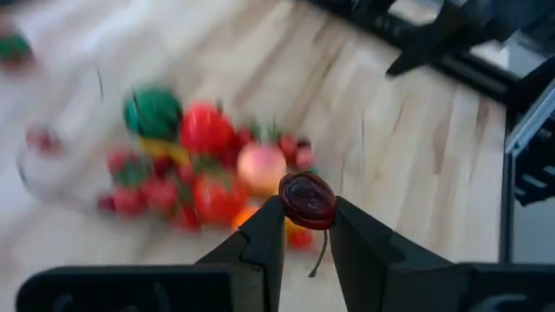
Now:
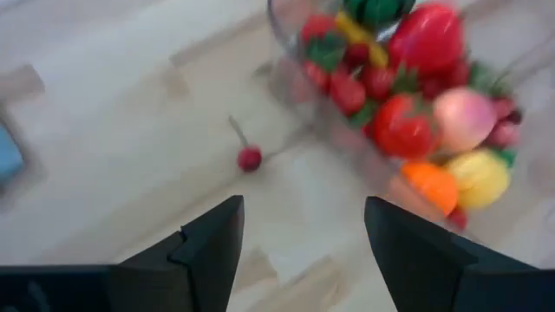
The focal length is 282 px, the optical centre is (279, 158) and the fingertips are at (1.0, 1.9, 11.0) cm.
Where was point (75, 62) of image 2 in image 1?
out of view
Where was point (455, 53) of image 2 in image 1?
[226, 130]
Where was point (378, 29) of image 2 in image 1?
[173, 136]
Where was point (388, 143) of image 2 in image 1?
[207, 213]
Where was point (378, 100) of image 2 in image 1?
[189, 186]
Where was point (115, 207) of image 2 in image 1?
out of view
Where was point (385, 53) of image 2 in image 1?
[185, 150]
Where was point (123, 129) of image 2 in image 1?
out of view
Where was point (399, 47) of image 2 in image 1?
[187, 143]
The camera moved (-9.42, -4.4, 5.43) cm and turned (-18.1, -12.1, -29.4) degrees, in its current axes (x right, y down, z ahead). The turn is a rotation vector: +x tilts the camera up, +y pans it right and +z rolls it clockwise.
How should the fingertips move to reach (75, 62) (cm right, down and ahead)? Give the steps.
Match in image 1: out of view, so can't triangulate
Depth ≈ 22.6 cm
Right of the camera ≈ -16.6 cm
Down from the camera ≈ -7.8 cm
From the fingertips = (right, down, depth) - fingertips = (-16.6, -7.8, 22.6) - (1.0, 1.9, 11.0) = (-17.6, -9.7, 11.6) cm
If I closed now, would that point be between the fingertips? no
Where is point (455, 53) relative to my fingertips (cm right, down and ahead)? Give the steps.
Match in image 1: (226, 130)
Lens distortion: small
Corrected for the turn = (226, 130) rotated by (18.1, 12.1, 29.4) degrees = (328, 29)
Parallax in x = 328 - 455 = -127 px
Pixels from centre = 328 - 279 = 49 px
Depth = (focal length × move right - pixels from centre × move ahead) / parallax = (282 × (-9.42) - 49 × 5.43) / (-127) = (-2656.44 - 266.07) / (-127) = -2922.51 / (-127) = 23.0 cm
Right of the camera ≈ 14.5 cm
Down from the camera ≈ -8.8 cm
From the fingertips = (right, down, depth) - fingertips = (14.5, -8.8, 23.0) - (1.0, 1.9, 11.0) = (13.5, -10.7, 12.0) cm
If I closed now, would that point be between the fingertips? no
